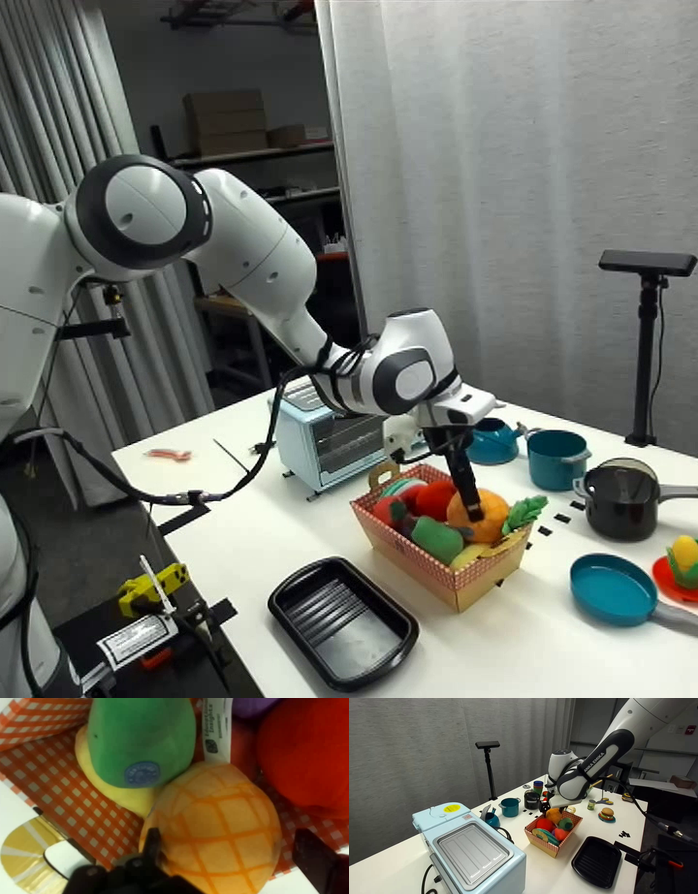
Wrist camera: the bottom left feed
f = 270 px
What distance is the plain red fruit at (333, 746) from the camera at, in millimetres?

128mm

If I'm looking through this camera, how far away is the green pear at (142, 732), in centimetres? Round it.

12cm

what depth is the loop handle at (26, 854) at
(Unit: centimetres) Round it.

32cm

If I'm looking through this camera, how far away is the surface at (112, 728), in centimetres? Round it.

12cm

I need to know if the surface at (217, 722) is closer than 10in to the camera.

yep

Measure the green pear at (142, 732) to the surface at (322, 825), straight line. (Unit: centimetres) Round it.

12cm

